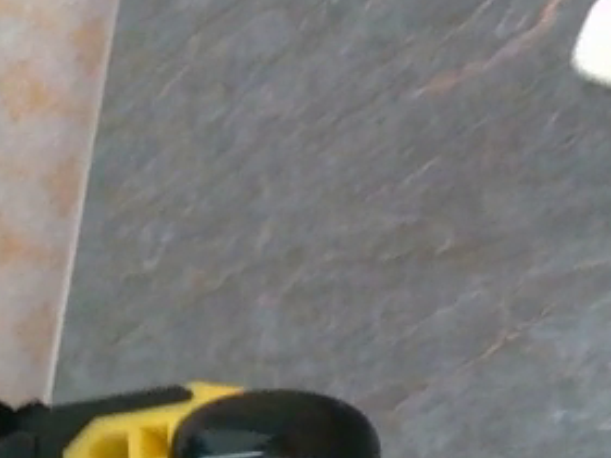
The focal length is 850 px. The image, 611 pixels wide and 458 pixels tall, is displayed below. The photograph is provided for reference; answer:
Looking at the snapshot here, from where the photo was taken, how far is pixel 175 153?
2.278 feet

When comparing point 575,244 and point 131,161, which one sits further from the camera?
point 131,161

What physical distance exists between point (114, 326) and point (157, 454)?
0.494 meters

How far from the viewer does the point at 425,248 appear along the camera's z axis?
1.604ft

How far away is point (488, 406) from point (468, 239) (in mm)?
94

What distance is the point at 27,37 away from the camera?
0.848 m

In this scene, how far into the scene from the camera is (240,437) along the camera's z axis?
7.34 inches

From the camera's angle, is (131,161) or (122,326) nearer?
(122,326)

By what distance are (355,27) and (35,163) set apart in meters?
0.398

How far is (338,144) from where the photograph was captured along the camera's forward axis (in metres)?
0.562

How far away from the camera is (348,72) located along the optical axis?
571mm

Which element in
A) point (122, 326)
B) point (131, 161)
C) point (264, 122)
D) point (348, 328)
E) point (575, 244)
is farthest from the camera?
point (131, 161)

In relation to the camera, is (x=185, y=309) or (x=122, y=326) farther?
(x=122, y=326)

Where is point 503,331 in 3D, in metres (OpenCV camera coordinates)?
(0.104, 0.054, 0.437)

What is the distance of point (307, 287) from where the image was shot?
0.551 meters

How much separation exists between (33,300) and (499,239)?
0.527 m

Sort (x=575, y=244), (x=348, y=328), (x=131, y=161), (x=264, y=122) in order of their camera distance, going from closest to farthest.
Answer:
1. (x=575, y=244)
2. (x=348, y=328)
3. (x=264, y=122)
4. (x=131, y=161)

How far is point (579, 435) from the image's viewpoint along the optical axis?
15.39 inches

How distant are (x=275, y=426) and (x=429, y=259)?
310 millimetres

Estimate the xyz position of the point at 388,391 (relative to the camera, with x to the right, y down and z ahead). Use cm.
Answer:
(4.8, 9.4, 48.4)

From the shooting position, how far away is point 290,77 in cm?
61.3

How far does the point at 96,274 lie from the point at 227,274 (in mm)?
170

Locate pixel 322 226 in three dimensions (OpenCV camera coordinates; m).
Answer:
(0.012, -0.001, 0.554)
